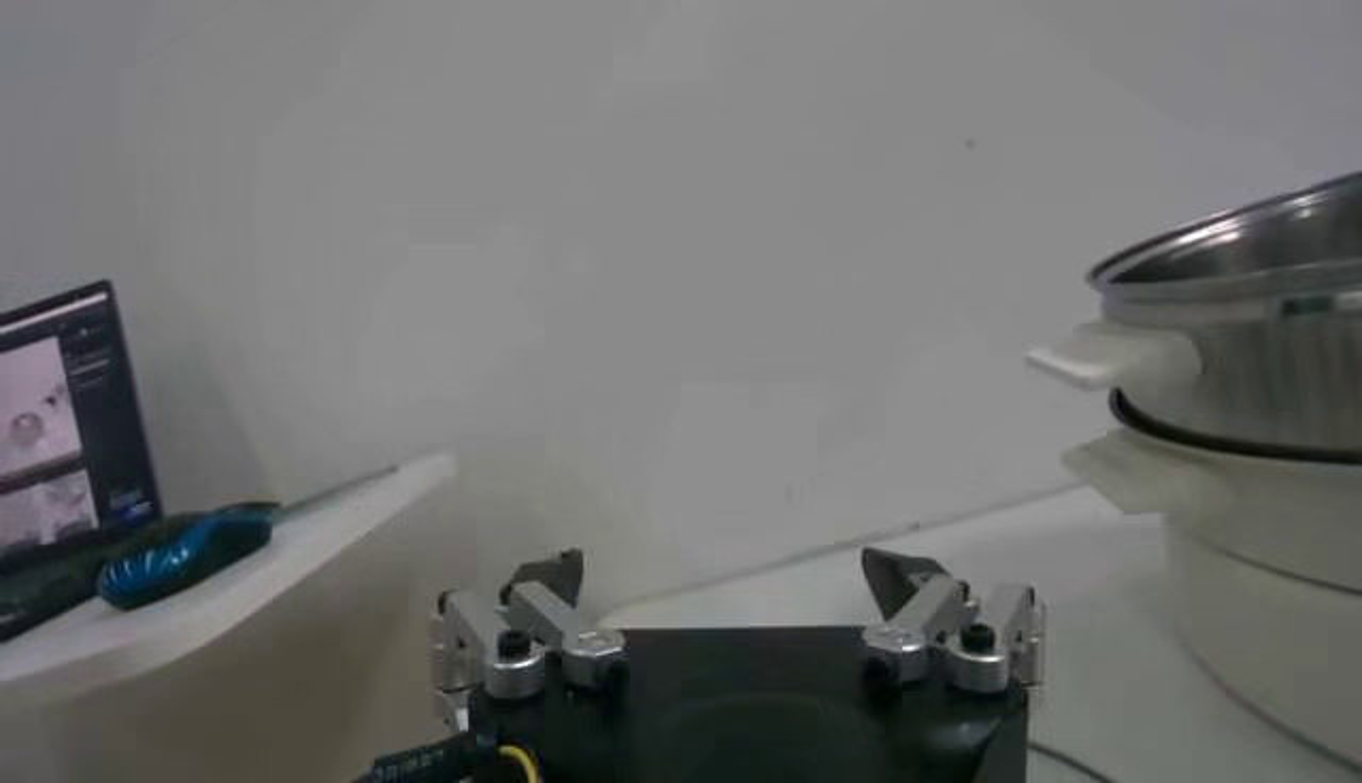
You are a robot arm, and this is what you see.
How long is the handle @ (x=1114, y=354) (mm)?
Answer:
75 mm
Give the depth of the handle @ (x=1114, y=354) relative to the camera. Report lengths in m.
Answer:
0.304 m
